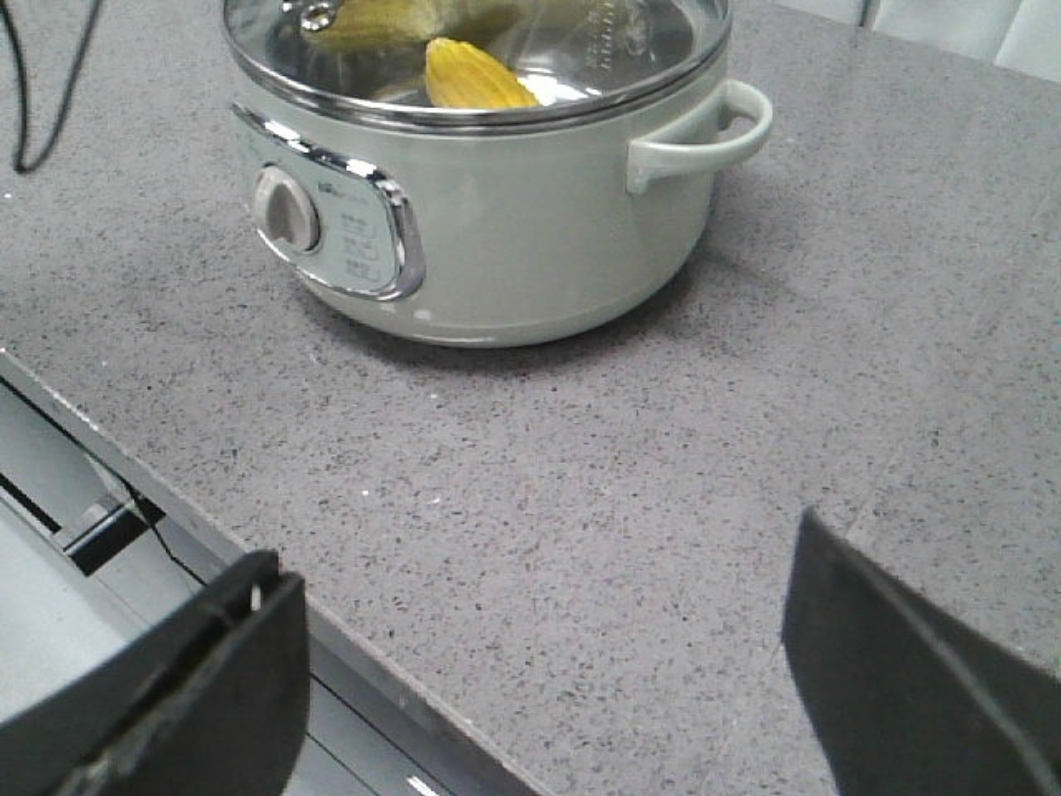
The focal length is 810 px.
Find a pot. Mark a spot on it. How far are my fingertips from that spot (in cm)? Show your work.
Where the fingertips would meet: at (546, 602), depth ≈ 11.7 cm
Pot: at (443, 224), depth ≈ 34.0 cm
Forward = object depth − fingertip depth = 34.0 − 11.7 = 22.3 cm
Right of the fingertips ≈ -3.7 cm
Down from the fingertips ≈ -9.6 cm
Total distance = √(forward² + right² + down²) = √(22.3² + (-3.7)² + (-9.6)²) = 24.6 cm
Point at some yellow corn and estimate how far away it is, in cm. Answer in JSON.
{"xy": [466, 75], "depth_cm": 43.3}
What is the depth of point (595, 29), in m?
0.475
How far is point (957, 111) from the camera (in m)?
0.588
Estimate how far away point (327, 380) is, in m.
0.407
